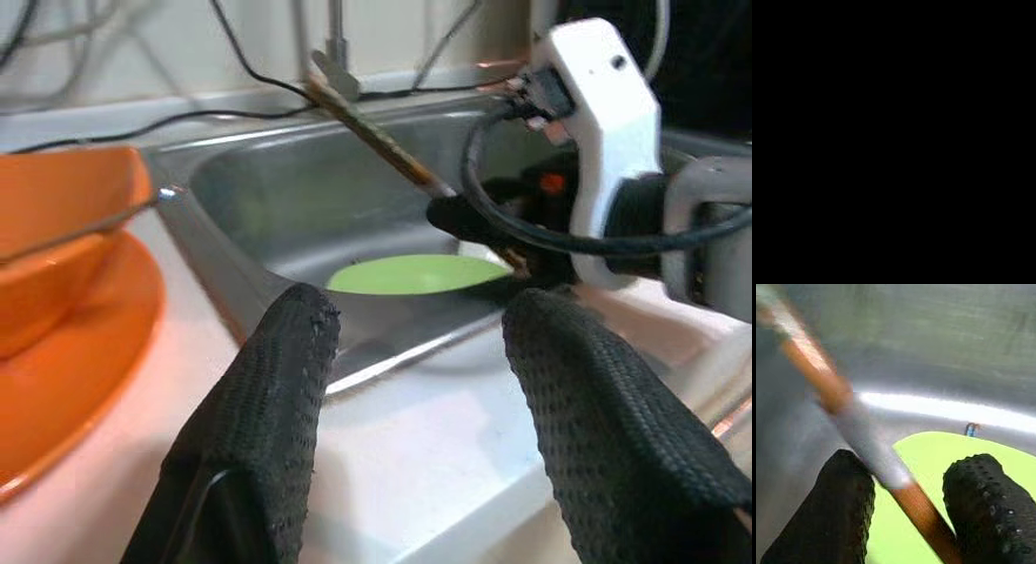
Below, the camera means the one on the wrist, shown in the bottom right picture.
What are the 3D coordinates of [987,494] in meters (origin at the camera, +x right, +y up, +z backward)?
(0.019, -0.015, -0.082)

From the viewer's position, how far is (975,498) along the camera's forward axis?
8.4 centimetres

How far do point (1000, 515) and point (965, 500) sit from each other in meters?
0.015

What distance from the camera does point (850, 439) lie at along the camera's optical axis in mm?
90

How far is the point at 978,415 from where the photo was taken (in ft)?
1.418

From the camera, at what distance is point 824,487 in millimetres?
83

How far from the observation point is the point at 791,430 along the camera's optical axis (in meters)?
0.355

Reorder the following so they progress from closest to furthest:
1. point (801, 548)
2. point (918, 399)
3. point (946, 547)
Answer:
point (801, 548) → point (946, 547) → point (918, 399)

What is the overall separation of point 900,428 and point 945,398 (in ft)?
0.196

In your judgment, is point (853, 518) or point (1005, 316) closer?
point (853, 518)

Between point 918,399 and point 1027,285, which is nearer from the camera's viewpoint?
point 1027,285

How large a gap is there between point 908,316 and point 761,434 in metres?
0.173

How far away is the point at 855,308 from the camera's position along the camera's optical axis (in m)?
0.365

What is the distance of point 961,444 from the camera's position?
0.369 m

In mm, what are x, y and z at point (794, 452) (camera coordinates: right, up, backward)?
(-91, -25, -354)

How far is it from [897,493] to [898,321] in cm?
31.4

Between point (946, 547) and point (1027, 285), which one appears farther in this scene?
point (1027, 285)

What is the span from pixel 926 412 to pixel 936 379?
0.119ft

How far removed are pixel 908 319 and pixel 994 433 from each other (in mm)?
148

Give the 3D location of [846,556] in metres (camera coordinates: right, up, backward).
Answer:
(-0.008, -0.022, -0.065)

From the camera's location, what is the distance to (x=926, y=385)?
421mm

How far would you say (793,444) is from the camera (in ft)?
1.165

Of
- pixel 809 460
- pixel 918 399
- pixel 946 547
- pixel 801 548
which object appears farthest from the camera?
pixel 918 399
